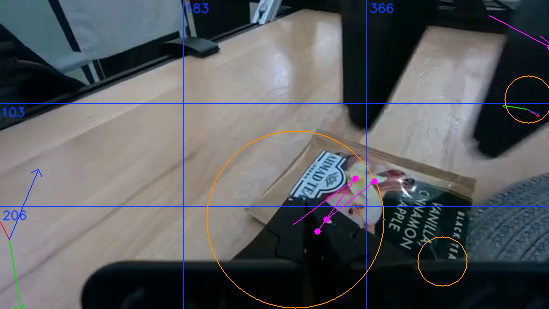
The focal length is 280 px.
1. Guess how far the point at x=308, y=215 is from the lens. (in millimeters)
91 millimeters
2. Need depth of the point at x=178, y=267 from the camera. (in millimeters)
36 millimeters
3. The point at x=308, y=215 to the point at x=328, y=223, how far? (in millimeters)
11 millimeters
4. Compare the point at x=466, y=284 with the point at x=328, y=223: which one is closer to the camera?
the point at x=466, y=284
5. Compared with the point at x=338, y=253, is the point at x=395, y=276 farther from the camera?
nope
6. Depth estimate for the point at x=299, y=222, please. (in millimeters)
81 millimeters
